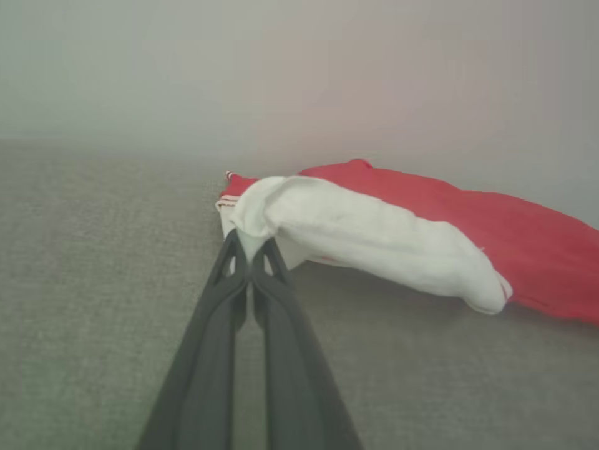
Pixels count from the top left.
### Checking: how far is the surface at column 60, row 405 from my camera right now? Give it in inches.
4.5 inches

### Where along the depth axis is the surface at column 74, row 48, counting from the camera? Give it in inches.
12.2 inches

### what is distance of the surface at column 43, row 218 to the camera
Give it in inches.
7.1 inches

### Estimate how far from the lens the surface at column 379, row 76 is. Give it in inches.
13.4 inches

### I need the actual distance from the surface at column 379, row 76 to the surface at column 60, row 405, not the on-screen one. Give it in inches.
14.8 inches

### Can you tell if the surface at column 247, row 380 is more than 3 inches away from the camera? Answer yes or no.
yes

### So how far away from us is the surface at column 539, row 381 in this picture? Give it in inches.
7.6 inches

### I want to know how far the surface at column 526, row 360 is from the camera. Give it in inches.
8.0 inches

